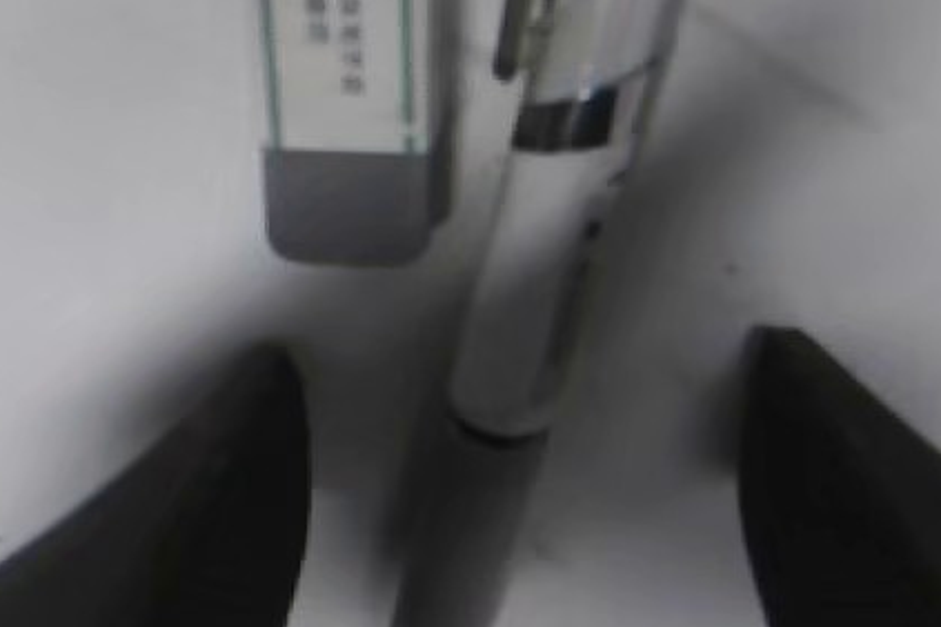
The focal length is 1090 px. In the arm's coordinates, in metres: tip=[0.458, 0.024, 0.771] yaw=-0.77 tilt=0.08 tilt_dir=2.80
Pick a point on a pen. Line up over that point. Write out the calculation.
Pen: at (537, 285)
Spot straight below the gripper: (529, 428)
Gap right in the picture ≈ 0.001 m
Gap up in the picture ≈ 0.022 m
Picture right, in the arm's axes = (cos(yaw), sin(yaw)) = (cos(-0.77), sin(-0.77)) = (0.718, -0.696)
Picture up, in the arm's axes = (-sin(yaw), cos(yaw)) = (0.696, 0.718)
Move = gap right · picture right + gap up · picture up = 0.001 · (0.718, -0.696) + 0.022 · (0.696, 0.718) = (0.016, 0.015) m
Goal = tip + move = (0.458, 0.024) + (0.016, 0.015) = (0.474, 0.039) m
Length of the move = √(0.016² + 0.015²) = 0.022 m
Lined up to begin with (within 0.02 m)? 0.022 ≥ 0.02, so no
